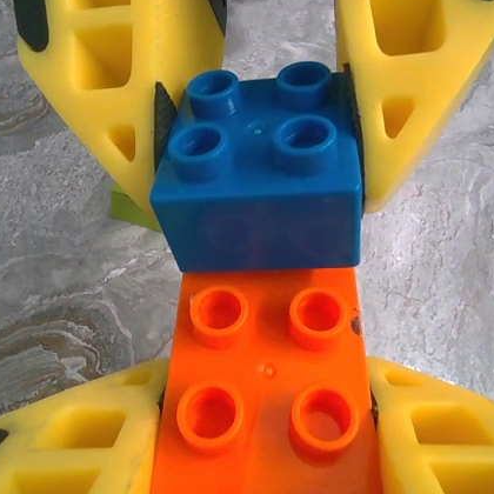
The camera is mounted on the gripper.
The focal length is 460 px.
- Which way should you move, and how far in each direction, so you point directly at the blue brick at column 256, row 191?
1: left: 0cm / up: 5cm
2: left: 0cm / down: 5cm
- 1
- So how far away from us is the orange brick at column 267, row 414 in this picture?
1: 3cm
2: 7cm
3: 4cm
4: 10cm
- 2
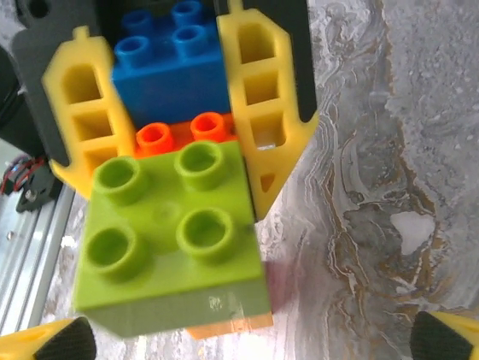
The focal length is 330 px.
- Which way should you move, and how far in each direction, so you point directly at the blue block?
1: left: 2cm / down: 6cm
2: right: 2cm / up: 6cm
3: left: 2cm / up: 6cm
4: right: 2cm / down: 6cm
- 3
- So how far away from us is the lime green lego in this picture?
1: 4cm
2: 2cm
3: 7cm
4: 12cm
- 3
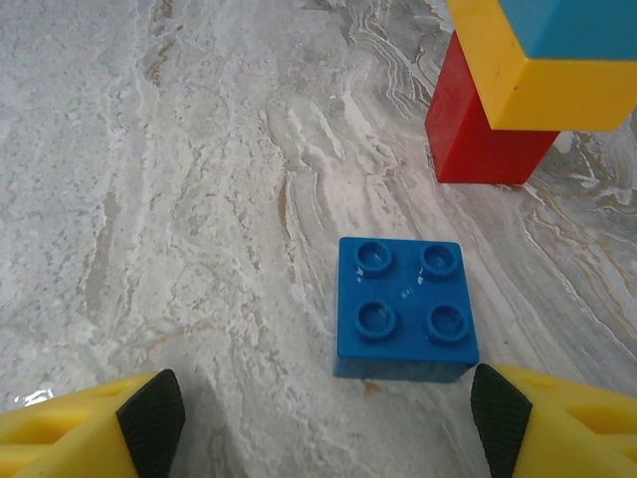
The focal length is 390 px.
- Which way should you move, and how far in each direction, so you point directly at the dark blue four-stud lego brick at column 403, row 306? Roughly is fine.
- Right: 2cm / up: 2cm.
- So how far away from us is the dark blue four-stud lego brick at column 403, row 306 in this picture?
1: 18cm
2: 37cm
3: 9cm
- 3
